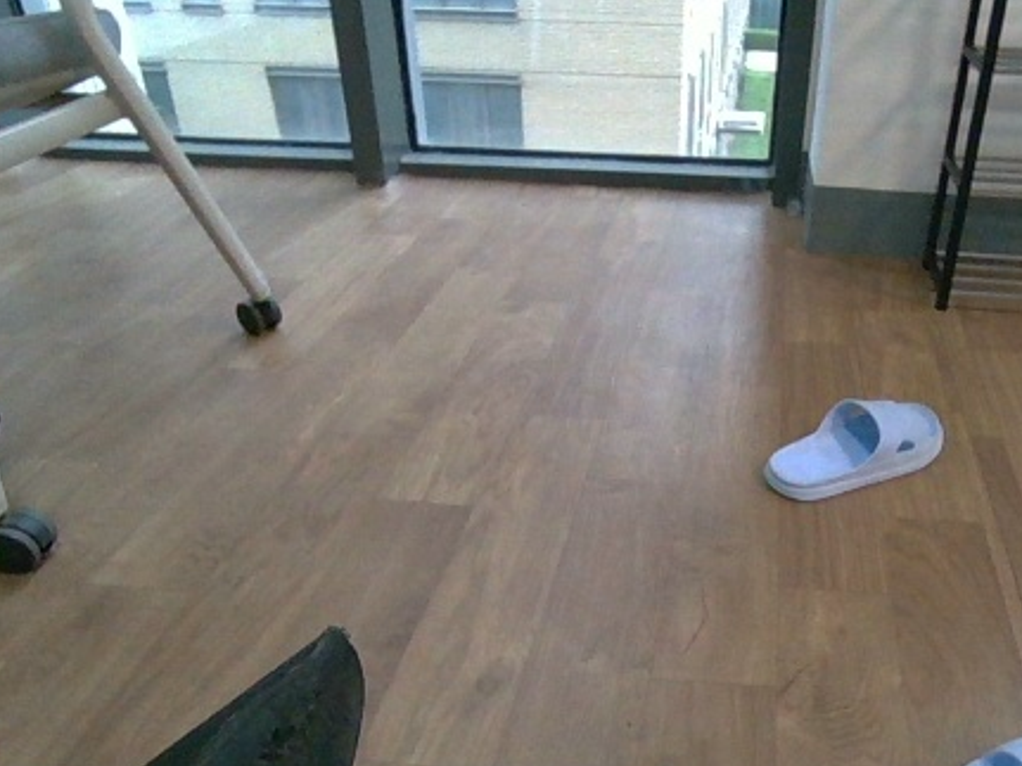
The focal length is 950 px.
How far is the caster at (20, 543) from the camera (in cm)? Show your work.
Actual size ≈ 6.0 cm
Edge pixels: (20, 511), (20, 572)
Size in the image = 572 - 511 = 61 px
Depth = focal length · actual size / size in the image = 950 · 6.0 / 61 = 93.4 cm
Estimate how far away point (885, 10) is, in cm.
133.3
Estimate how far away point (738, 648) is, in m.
0.815
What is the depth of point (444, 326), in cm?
138.0
